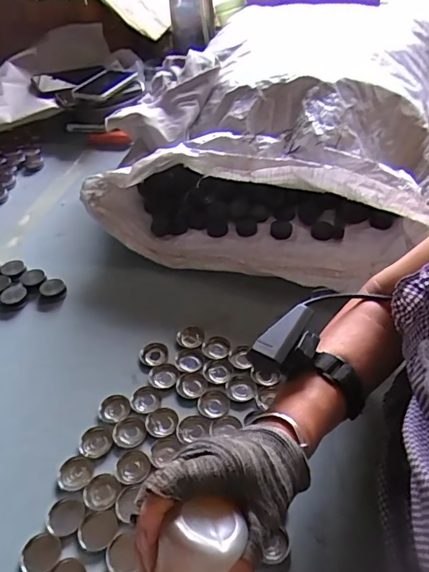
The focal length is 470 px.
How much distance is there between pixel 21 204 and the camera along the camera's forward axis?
0.82m

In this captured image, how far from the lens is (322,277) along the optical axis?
644mm

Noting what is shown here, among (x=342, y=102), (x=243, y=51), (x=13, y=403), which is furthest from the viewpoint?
(x=243, y=51)

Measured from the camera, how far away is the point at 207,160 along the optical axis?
0.64m

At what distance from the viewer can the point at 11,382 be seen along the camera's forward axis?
553mm

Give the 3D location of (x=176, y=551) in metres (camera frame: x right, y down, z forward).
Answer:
(-0.022, 0.157, 0.273)

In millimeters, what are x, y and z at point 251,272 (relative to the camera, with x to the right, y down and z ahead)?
(53, -20, 663)

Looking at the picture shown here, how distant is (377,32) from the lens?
5.353 ft

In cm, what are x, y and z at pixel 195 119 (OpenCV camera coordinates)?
(-3.0, -26.1, 74.5)

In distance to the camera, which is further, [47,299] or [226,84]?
[226,84]

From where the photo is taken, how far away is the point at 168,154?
0.65 m

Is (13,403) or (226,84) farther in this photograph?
(226,84)

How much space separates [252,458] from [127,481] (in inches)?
7.65

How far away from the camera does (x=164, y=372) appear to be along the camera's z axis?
54.1cm

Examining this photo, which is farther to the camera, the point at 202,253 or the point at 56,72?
the point at 56,72

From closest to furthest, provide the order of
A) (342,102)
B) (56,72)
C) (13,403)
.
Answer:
(13,403) → (342,102) → (56,72)

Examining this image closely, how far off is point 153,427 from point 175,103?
512 millimetres

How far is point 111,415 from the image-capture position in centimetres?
50.3

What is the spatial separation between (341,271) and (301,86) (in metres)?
0.28

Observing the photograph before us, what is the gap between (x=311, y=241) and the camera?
70.3cm

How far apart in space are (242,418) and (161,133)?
0.45 m

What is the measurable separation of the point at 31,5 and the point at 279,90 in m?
0.74

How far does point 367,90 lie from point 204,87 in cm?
25.3
